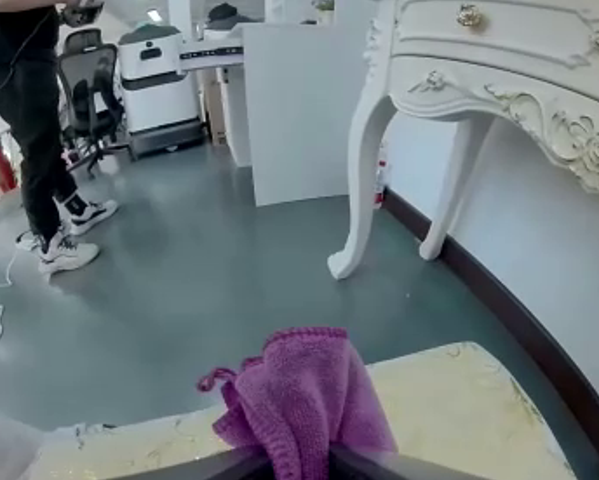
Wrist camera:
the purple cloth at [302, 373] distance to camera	3.9 in
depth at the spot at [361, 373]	4.3 in
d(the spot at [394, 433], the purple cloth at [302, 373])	2.6 in
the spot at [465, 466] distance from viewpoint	3.4 in
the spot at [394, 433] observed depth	4.2 in
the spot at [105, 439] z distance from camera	4.0 in
